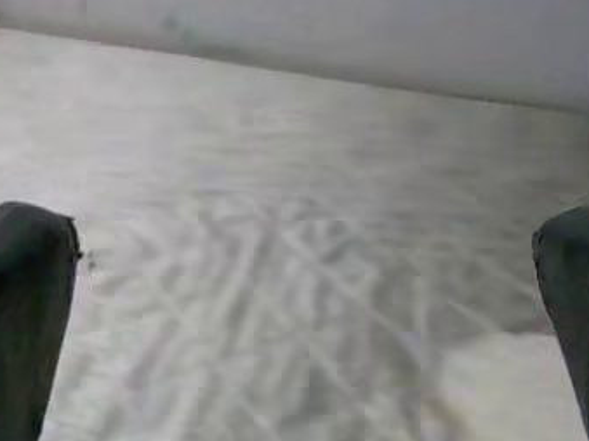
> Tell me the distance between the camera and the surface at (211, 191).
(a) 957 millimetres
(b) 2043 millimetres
(a)
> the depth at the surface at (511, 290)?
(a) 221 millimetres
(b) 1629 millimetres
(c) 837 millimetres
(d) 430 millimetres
(c)
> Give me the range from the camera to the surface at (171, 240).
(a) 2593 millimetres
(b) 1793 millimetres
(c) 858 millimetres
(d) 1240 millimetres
(c)
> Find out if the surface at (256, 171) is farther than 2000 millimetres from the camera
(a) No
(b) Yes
(a)
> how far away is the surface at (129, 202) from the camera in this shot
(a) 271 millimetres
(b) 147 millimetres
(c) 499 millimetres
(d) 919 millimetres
(d)
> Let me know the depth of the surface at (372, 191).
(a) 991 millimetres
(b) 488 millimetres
(a)
